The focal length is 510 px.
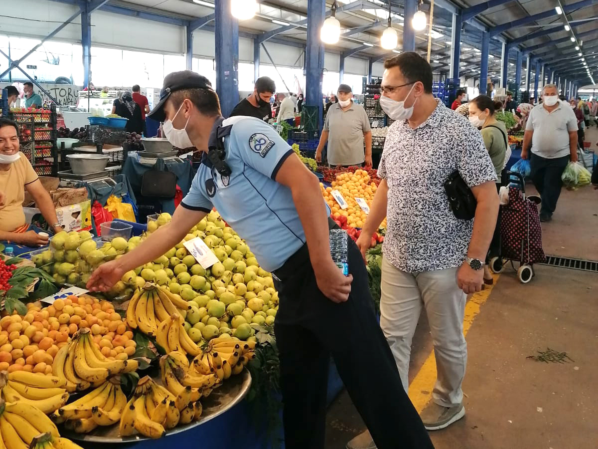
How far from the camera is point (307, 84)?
415 inches

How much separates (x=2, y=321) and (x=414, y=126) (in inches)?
77.9

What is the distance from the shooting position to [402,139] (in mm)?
2572

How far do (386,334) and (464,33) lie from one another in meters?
23.3

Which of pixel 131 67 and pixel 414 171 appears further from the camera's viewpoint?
pixel 131 67

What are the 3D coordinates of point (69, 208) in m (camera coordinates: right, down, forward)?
(-1.86, -0.13, 4.14)

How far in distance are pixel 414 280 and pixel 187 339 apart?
1193 mm

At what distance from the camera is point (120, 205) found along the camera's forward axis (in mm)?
5051

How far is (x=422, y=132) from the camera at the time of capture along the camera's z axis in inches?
96.4

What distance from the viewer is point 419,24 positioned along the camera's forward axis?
34.2 feet

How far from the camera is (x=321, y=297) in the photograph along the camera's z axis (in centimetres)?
179

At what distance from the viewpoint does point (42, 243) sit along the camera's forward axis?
11.4ft

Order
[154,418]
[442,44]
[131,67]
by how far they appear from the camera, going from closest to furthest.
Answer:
[154,418], [131,67], [442,44]

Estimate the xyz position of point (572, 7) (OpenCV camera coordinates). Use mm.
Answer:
(9989, -7913, 18656)

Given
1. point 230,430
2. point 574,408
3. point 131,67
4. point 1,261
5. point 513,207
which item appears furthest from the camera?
point 131,67

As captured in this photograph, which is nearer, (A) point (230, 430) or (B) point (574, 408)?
(A) point (230, 430)

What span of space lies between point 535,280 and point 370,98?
19.6ft

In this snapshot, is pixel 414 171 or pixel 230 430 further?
pixel 414 171

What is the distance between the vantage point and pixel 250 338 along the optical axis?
2400 mm

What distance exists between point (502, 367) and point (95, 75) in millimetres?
17840

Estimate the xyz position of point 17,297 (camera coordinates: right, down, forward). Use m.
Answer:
(-1.22, 0.31, 2.21)

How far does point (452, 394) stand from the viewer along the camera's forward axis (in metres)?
2.97

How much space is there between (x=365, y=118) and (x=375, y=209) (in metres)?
3.90
